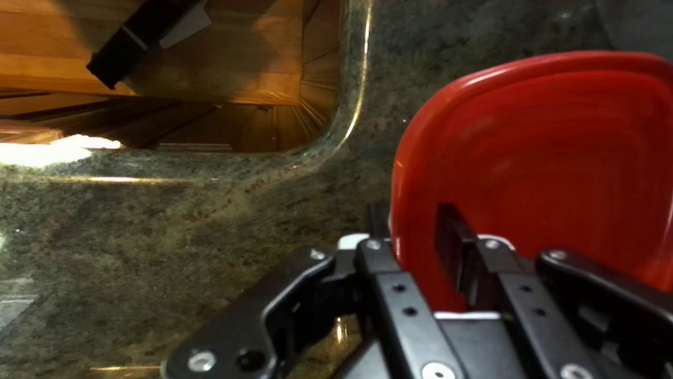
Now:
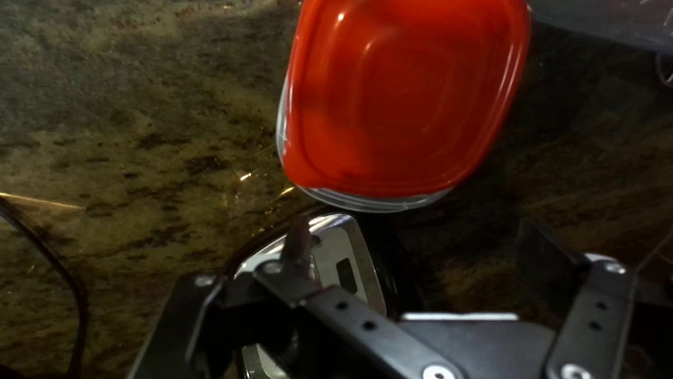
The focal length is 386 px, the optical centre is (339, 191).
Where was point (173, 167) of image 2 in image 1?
hidden
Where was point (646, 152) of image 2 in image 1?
out of view
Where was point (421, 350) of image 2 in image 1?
on the gripper
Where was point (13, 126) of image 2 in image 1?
[104, 347]
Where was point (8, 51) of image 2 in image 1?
[91, 275]
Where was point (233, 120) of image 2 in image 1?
hidden
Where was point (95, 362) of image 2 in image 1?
out of view
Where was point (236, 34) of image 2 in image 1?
[312, 192]
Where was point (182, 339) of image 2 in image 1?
on the gripper
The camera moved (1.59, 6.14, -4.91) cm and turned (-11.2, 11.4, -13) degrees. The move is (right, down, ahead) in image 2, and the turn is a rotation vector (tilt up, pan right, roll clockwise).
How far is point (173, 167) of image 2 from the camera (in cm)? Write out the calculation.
Match in image 1: hidden, so can't triangulate
Depth ≈ 33.8 cm
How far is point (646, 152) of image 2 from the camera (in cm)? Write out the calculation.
Match in image 1: out of view, so can't triangulate
Depth ≈ 48.1 cm
